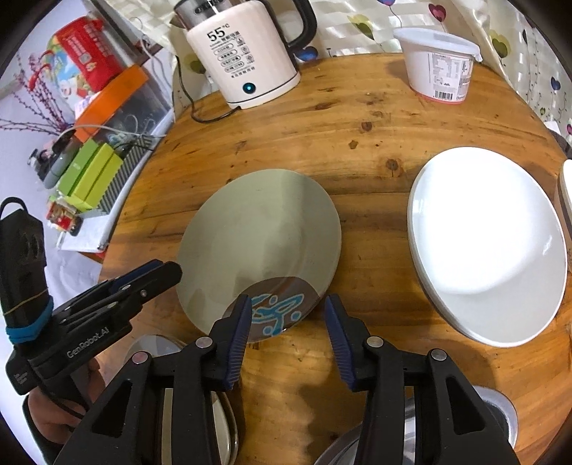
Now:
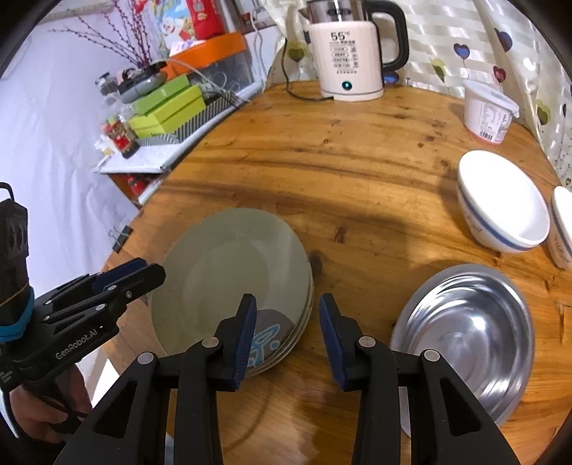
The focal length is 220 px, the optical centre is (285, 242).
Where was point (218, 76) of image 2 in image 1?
[129, 120]
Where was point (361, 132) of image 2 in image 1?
[271, 152]
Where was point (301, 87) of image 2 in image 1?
[211, 102]
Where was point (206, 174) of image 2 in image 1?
[128, 260]
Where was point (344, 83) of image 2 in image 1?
[245, 86]
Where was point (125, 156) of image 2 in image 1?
[73, 234]
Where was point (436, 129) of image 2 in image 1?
[373, 108]
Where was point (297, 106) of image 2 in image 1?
[203, 133]
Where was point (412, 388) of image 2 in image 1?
on the gripper
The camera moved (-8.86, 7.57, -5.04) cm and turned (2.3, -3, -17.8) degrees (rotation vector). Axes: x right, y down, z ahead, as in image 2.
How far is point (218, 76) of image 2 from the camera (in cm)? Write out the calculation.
Same point in image 1: (129, 120)
Lens distortion: too large to triangulate
Depth ≈ 50.9 cm
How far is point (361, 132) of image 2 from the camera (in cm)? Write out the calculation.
Same point in image 1: (271, 152)
Lens distortion: too large to triangulate
Depth ≈ 29.2 cm
